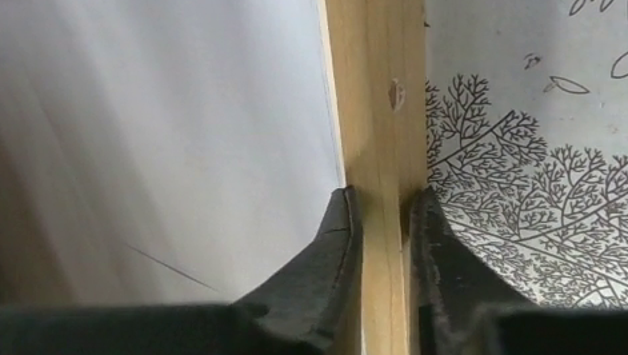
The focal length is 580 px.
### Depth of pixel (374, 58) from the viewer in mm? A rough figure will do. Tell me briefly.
Around 121 millimetres.

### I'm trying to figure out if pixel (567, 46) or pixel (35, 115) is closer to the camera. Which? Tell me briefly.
pixel (567, 46)

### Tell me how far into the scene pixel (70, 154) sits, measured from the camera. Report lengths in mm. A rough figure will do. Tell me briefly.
Estimated at 267 millimetres.

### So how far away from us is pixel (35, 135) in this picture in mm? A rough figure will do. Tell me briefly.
Close to 277 millimetres.

